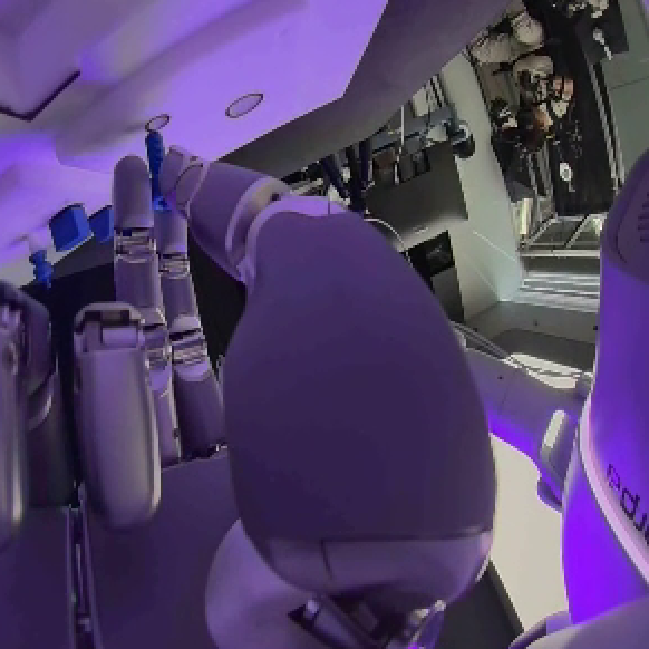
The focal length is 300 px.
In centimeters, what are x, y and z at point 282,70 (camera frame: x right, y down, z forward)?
(-1.6, -10.2, 12.9)

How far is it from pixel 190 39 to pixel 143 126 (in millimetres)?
44

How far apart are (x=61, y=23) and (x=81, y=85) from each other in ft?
0.161

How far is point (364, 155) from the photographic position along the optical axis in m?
0.695

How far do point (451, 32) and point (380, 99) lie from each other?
14.4cm

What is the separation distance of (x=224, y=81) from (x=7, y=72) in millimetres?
94

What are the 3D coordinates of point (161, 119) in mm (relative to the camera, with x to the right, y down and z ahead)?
(-69, -73, 105)

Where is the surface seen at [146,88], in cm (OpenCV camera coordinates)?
(-6.0, -6.8, 7.9)

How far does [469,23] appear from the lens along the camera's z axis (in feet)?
0.633

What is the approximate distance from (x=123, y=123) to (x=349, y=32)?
0.120m

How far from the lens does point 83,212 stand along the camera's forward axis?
13.0 cm

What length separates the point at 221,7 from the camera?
2.78 inches

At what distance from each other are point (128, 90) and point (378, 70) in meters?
0.224

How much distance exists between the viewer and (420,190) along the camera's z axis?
1.419 m

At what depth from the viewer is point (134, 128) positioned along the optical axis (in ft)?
0.321

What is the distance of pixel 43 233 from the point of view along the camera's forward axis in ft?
0.418

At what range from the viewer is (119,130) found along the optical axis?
9.2 centimetres

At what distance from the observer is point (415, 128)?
132.1 centimetres
